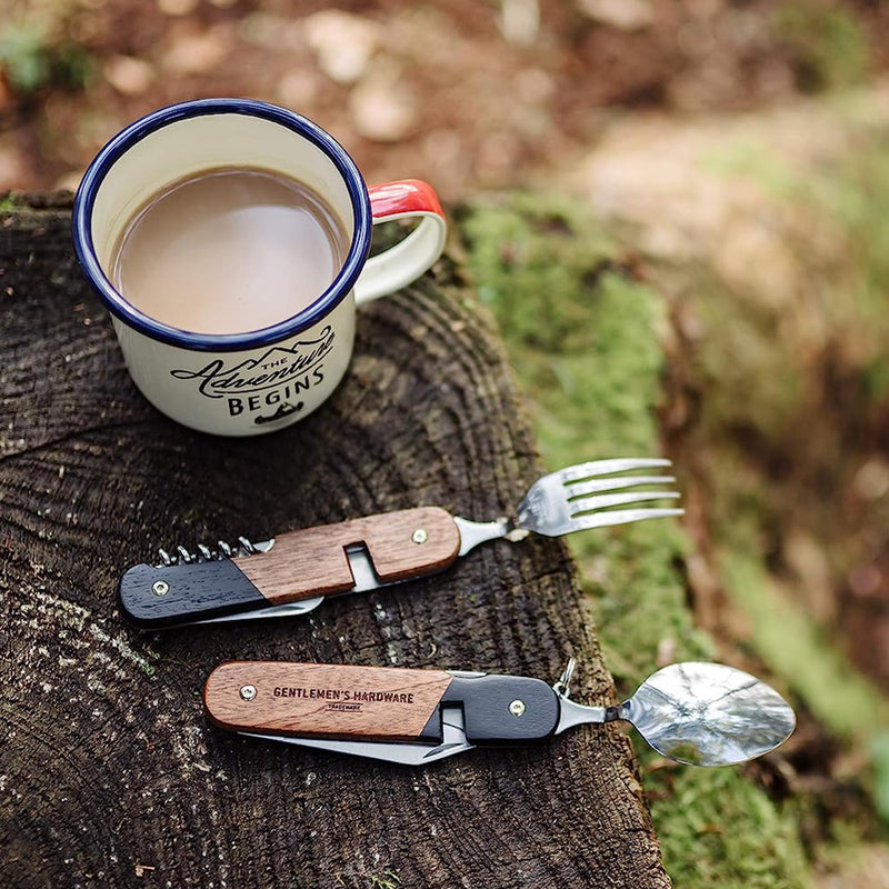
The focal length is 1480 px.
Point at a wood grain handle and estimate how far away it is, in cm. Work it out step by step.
Position in the image: (288, 570)
Opposite edges: (121, 607), (458, 533)
Apparent size = √((458 − 121)² + (607 − 533)²) = 345 px
Physical size ≈ 11.2 cm
Distance from the camera = focal length × physical size ÷ apparent size = 1480 × 11.2 ÷ 345 = 48.0 cm
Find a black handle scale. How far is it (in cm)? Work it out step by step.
Position in the image: (185, 593)
Opposite edges: (119, 598), (257, 589)
Apparent size = √((257 − 119)² + (598 − 589)²) = 138 px
Physical size ≈ 4.4 cm
Distance from the camera = focal length × physical size ÷ apparent size = 1480 × 4.4 ÷ 138 = 47.2 cm
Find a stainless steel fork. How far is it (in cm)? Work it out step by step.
Position in the image: (376, 548)
Opposite edges: (122, 606), (669, 481)
Apparent size = √((669 − 122)² + (606 − 481)²) = 561 px
Physical size ≈ 18.4 cm
Distance from the camera = focal length × physical size ÷ apparent size = 1480 × 18.4 ÷ 561 = 48.5 cm
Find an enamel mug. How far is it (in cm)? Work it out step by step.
Position in the image: (287, 346)
Opposite edges: (187, 102), (303, 416)
Apparent size = √((303 − 187)² + (416 − 102)²) = 335 px
Physical size ≈ 10.7 cm
Distance from the camera = focal length × physical size ÷ apparent size = 1480 × 10.7 ÷ 335 = 47.3 cm
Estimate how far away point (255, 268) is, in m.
0.485
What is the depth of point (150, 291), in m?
0.479
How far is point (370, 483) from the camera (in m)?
0.502
